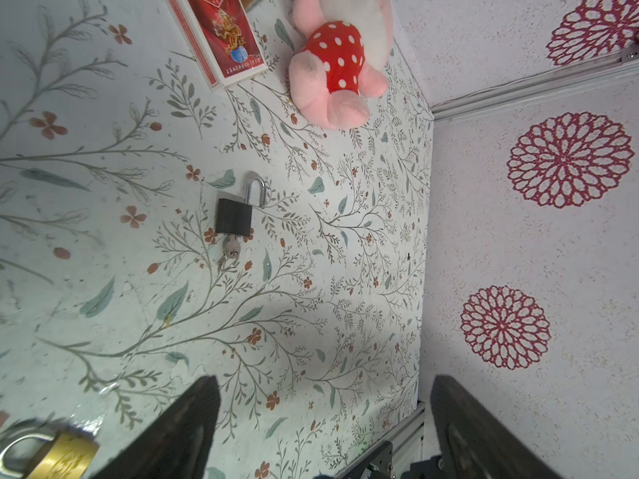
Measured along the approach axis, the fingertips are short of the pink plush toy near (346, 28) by 29.2 cm.
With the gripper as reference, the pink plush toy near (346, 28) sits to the right.
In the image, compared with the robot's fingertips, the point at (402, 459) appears lower.
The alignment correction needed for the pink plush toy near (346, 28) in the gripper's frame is 2.8 cm right and 14.7 cm up.
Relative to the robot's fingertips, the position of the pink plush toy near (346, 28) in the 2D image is higher.
